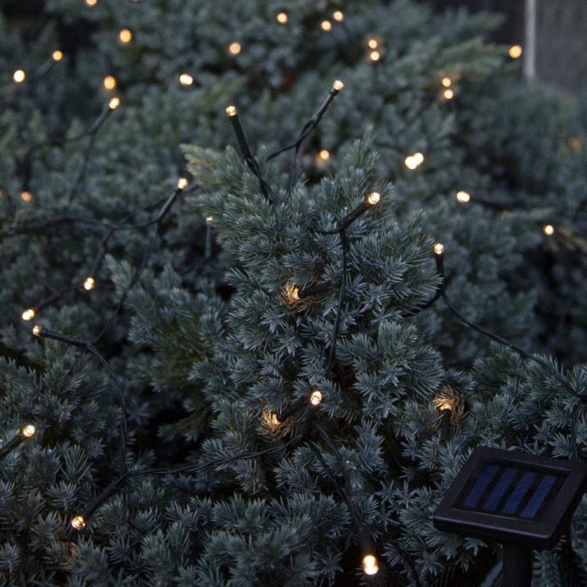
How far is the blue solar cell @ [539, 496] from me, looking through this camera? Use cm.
97.8
